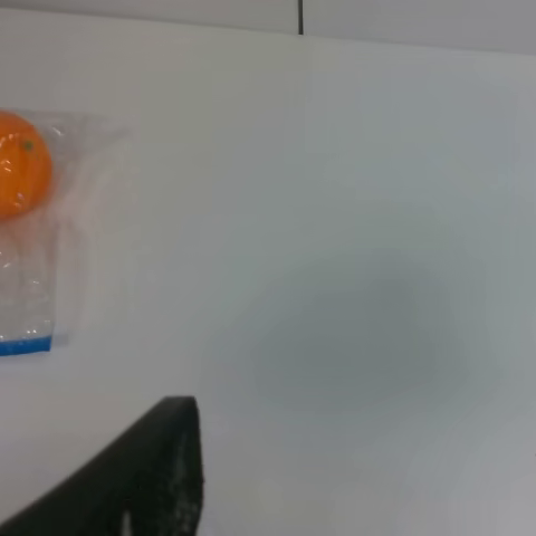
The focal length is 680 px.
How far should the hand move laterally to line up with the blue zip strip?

left by 20.2 centimetres

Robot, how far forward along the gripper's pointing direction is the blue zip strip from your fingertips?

29.0 centimetres

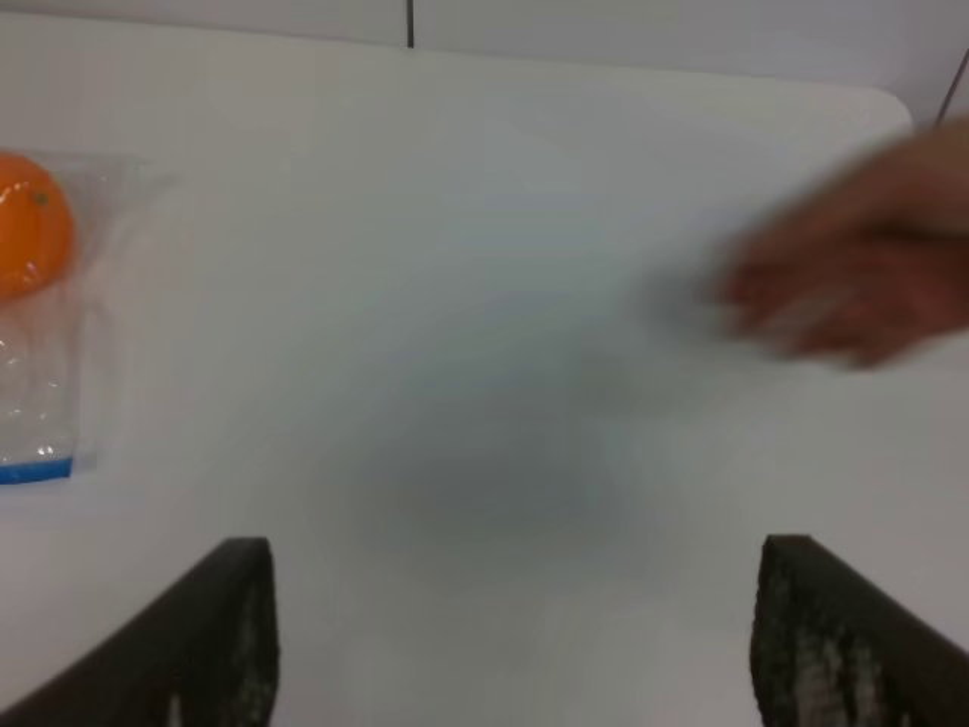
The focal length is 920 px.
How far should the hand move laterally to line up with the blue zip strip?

left by 21.0 centimetres

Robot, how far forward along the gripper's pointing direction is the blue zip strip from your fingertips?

28.7 centimetres

